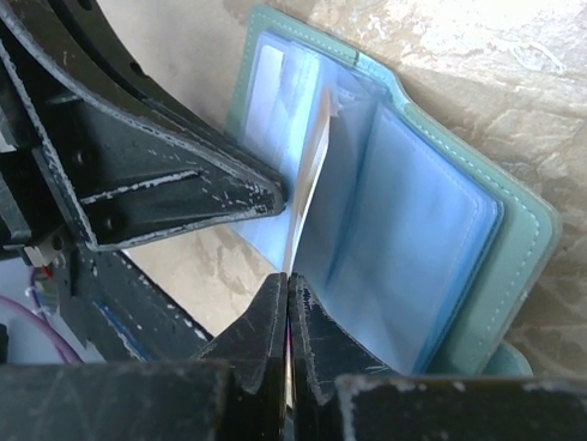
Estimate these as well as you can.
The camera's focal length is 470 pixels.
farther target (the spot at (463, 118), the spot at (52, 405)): The spot at (463, 118).
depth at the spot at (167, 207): 194 millimetres.
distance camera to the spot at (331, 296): 188 millimetres.
